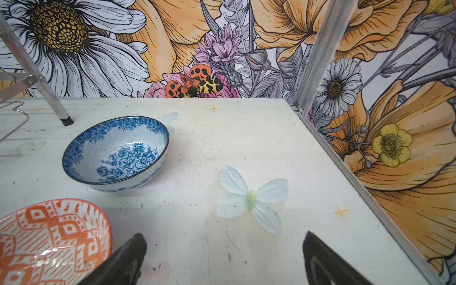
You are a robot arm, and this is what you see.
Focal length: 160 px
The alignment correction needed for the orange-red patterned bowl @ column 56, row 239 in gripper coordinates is 16 cm to the left and 5 cm down.
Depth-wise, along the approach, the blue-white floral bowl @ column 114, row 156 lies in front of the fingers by 15 cm.
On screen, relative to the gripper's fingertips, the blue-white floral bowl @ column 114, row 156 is higher.
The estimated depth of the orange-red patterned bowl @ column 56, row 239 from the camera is 15 cm.
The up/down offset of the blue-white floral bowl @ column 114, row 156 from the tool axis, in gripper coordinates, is 3 cm down.
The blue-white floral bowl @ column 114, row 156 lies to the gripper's left.
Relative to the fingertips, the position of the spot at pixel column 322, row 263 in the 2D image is lower.
